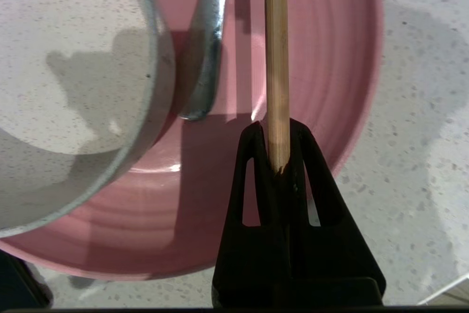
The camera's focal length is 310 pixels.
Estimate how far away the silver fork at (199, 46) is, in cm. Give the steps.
Actual span: about 1.7 cm
Opposite edges: (186, 45), (221, 48)
Span in the image = sqrt((221 - 186)^2 + (48 - 45)^2) = 35 px
Depth = focal length * actual span / span in the image = 310 * 1.7 / 35 = 15.1 cm
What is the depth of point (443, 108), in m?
0.167
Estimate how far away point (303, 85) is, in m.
0.145
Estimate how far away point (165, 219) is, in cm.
14.8
